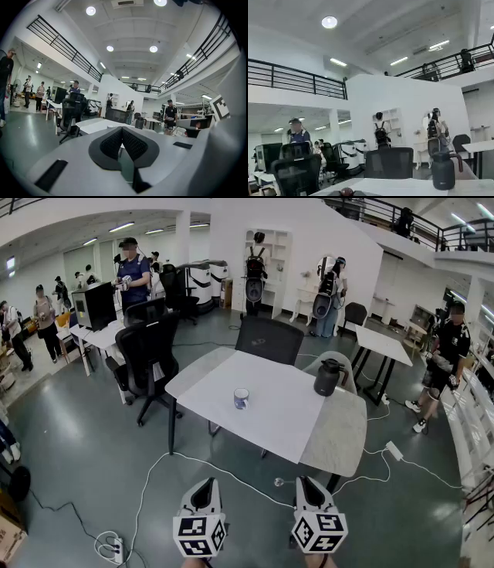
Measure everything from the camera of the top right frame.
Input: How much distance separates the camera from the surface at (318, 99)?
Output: ~442.1 centimeters
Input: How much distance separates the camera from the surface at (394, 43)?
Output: ~646.9 centimeters
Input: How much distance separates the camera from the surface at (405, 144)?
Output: ~390.6 centimeters
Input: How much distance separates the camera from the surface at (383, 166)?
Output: ~108.7 centimeters
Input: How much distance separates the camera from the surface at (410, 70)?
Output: ~587.8 centimeters
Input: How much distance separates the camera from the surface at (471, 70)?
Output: ~449.6 centimeters
